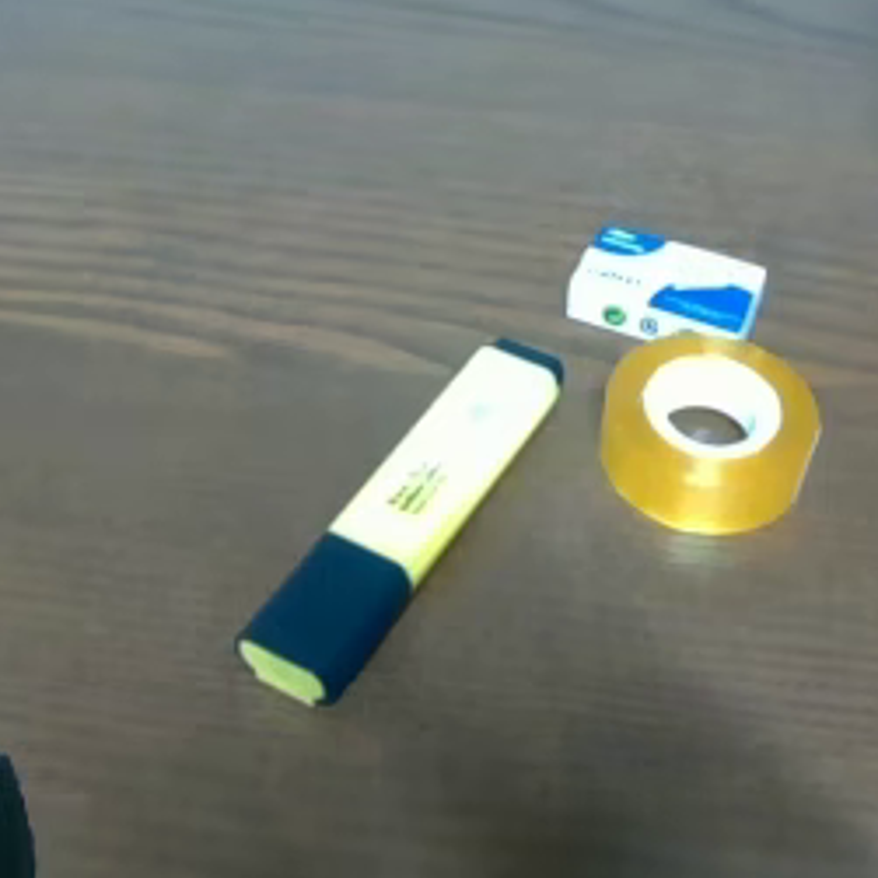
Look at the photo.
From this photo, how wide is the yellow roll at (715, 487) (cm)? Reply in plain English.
A grasp on the yellow roll at (715, 487) requires a jaw opening of about 5.3 centimetres.

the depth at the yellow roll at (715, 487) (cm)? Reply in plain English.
Looking through the camera, the yellow roll at (715, 487) is about 28.1 centimetres away.

